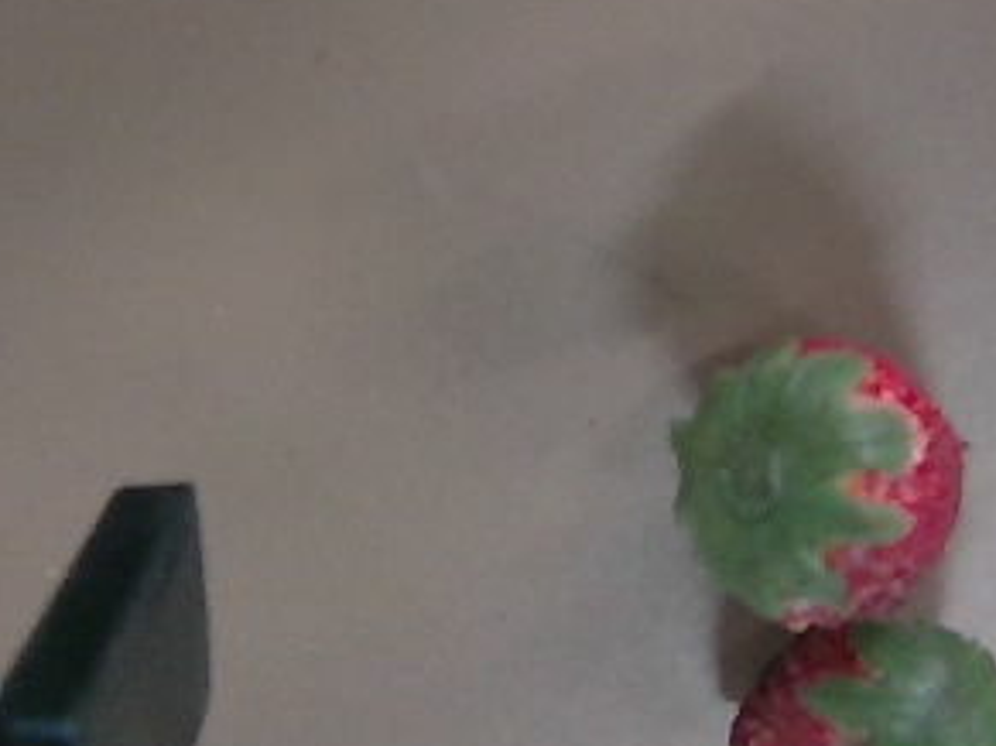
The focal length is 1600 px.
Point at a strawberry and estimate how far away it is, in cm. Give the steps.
Position in the image: (819, 463)
Endpoints: (714, 380), (915, 581)
Size in pixels = √((915 - 714)² + (581 - 380)²) = 284 px
Actual size ≈ 3.0 cm
Depth = focal length · actual size / size in pixels = 1600 · 3.0 / 284 = 16.9 cm
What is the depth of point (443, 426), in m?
0.194
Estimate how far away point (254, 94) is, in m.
0.173
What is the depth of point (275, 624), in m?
0.209
